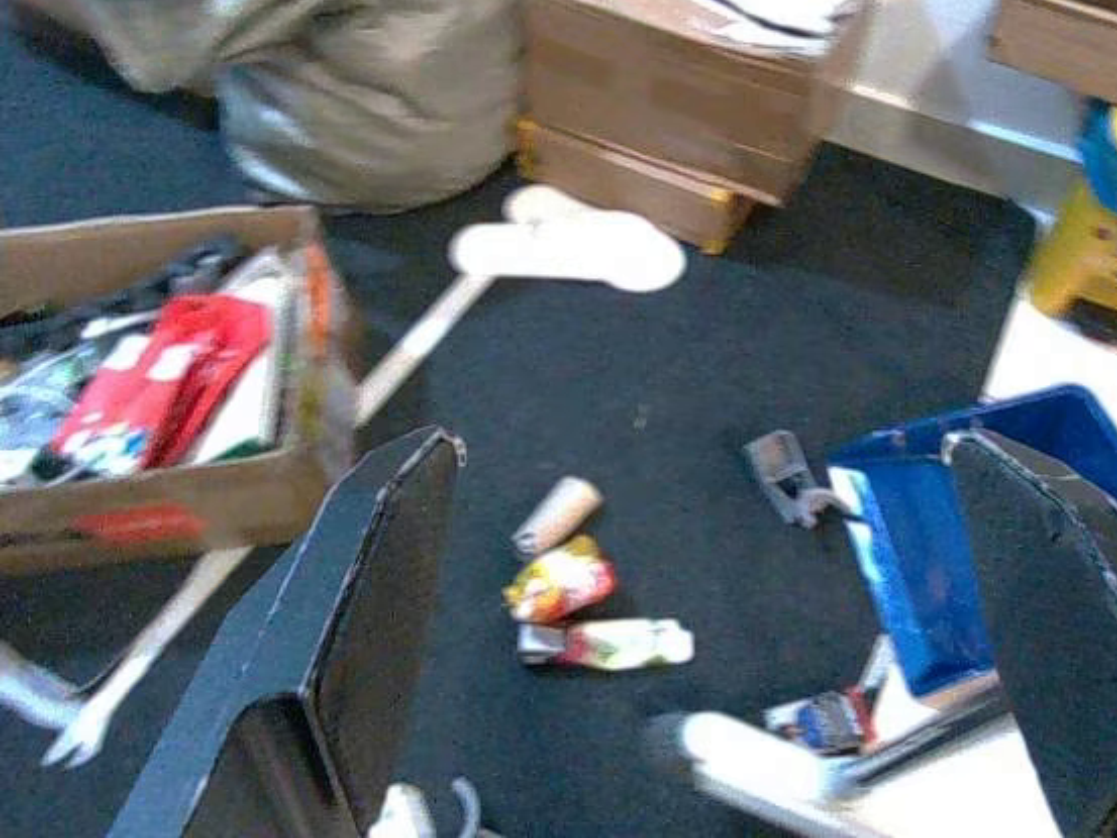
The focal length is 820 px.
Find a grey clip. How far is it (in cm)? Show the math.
Location: (778, 469)
Opposite edges: (759, 437), (817, 517)
Apparent span = √((817 - 759)² + (517 - 437)²) = 99 px
True span ≈ 10.3 cm
Distance = focal length · true span / apparent span = 820 · 10.3 / 99 = 85.3 cm
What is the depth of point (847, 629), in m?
0.802
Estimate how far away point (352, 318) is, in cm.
95.9
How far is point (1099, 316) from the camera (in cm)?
100.8
